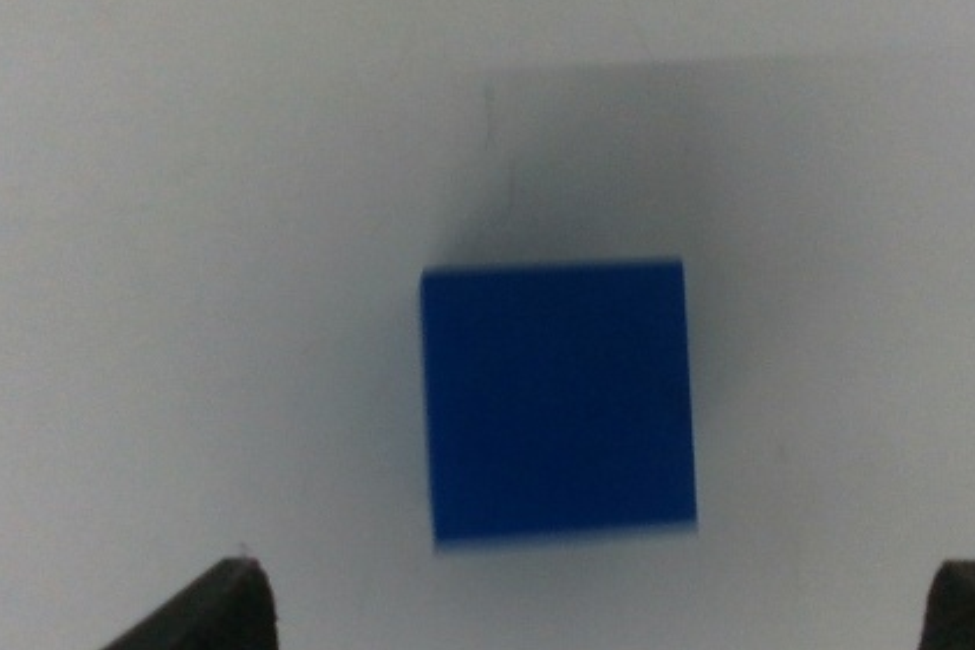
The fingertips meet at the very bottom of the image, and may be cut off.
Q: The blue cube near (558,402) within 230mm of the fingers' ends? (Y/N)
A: Y
